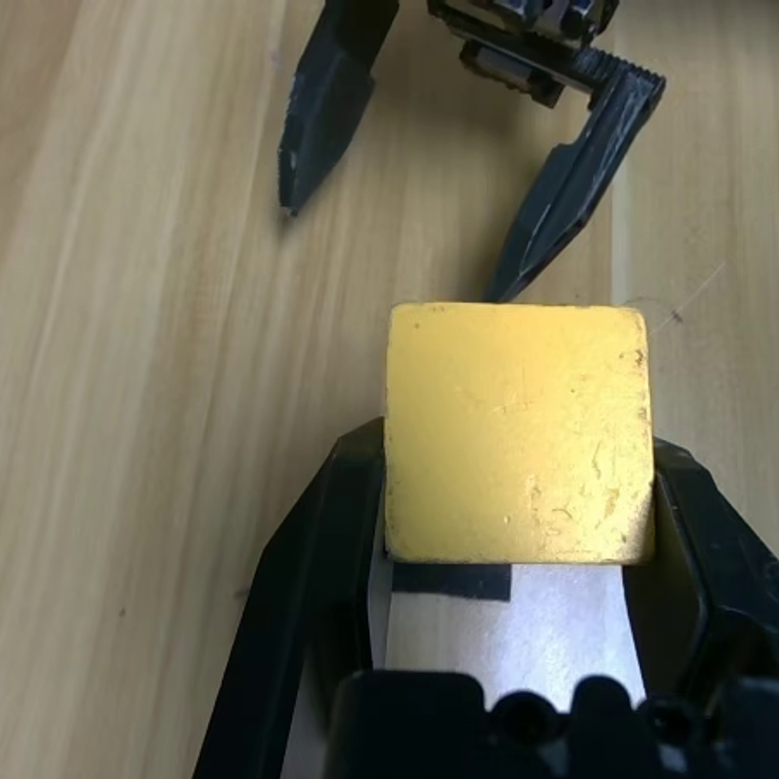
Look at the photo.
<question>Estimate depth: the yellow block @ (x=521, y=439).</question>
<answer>The depth is 10.4 centimeters.</answer>
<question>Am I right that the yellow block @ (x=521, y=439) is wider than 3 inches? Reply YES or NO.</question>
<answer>NO</answer>
